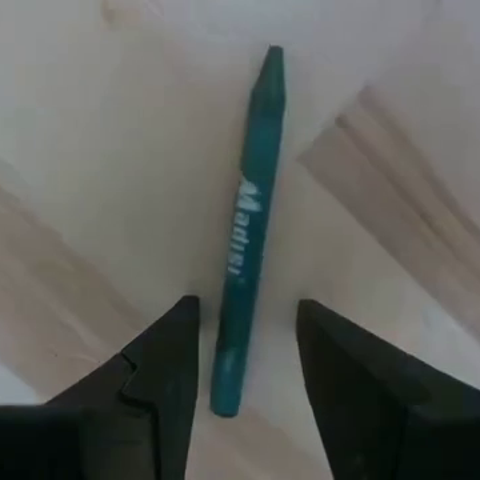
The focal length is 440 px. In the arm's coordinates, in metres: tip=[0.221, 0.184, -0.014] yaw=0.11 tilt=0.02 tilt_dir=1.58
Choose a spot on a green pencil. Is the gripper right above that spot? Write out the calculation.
Green pencil: at (244, 240)
Going straight down, the gripper lands at: (251, 318)
Offset right in the picture ≈ -0.003 m
Offset up in the picture ≈ 0.021 m
Picture right, in the arm's axes = (cos(yaw), sin(yaw)) = (cos(0.11), sin(0.11)) = (0.994, 0.110)
Picture up, in the arm's axes = (-sin(yaw), cos(yaw)) = (-0.110, 0.994)
Move = offset right × picture right + offset up × picture up = -0.003 × (0.994, 0.110) + 0.021 × (-0.110, 0.994) = (-0.005, 0.021) m
Target = tip + move = (0.221, 0.184) + (-0.005, 0.021) = (0.216, 0.205) m
Length of the move = √((-0.005)² + 0.021²) = 0.022 m
Lined up (within 0.02 m)? 0.022 ≥ 0.02, so no
